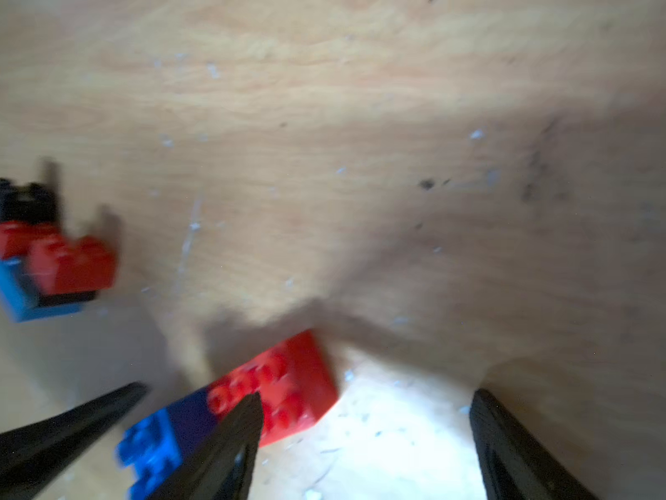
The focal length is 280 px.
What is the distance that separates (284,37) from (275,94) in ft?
0.081

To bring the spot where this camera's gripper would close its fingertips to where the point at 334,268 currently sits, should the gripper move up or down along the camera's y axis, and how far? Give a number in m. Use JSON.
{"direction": "up", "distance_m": 0.042}

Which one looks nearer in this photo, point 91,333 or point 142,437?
point 142,437

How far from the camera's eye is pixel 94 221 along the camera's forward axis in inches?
8.70

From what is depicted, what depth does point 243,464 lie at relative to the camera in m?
0.088

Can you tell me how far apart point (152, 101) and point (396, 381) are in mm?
208

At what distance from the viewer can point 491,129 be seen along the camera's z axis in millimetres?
91

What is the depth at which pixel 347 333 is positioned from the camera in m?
0.119

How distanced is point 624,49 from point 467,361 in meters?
0.102

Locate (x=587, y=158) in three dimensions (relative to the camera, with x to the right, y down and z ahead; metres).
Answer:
(0.078, -0.026, 0.078)

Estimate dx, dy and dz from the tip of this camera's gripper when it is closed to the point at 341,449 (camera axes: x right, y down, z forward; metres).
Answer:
(-0.005, 0.030, 0.025)

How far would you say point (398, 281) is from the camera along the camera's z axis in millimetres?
108

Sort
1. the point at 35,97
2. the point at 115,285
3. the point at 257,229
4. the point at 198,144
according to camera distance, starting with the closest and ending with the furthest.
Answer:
1. the point at 257,229
2. the point at 198,144
3. the point at 115,285
4. the point at 35,97

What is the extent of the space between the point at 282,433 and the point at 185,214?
0.406 feet

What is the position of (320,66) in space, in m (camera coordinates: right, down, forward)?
(-0.005, -0.077, 0.125)

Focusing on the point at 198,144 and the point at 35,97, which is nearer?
the point at 198,144

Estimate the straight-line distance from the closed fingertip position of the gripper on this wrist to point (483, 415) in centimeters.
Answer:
4.0

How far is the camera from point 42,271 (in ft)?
0.621

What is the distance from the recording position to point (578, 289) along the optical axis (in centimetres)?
8.0

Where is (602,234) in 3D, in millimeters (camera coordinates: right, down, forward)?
(81, -4, 77)

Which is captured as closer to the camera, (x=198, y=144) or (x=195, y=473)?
(x=195, y=473)

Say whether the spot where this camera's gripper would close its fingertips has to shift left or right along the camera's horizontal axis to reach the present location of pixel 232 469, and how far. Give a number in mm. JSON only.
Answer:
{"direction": "left", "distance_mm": 38}

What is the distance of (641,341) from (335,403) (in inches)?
4.16

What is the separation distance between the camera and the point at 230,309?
0.500 feet

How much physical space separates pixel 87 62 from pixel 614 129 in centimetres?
32.1

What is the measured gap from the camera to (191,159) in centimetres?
16.8

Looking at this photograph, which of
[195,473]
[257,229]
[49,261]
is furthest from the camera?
[49,261]
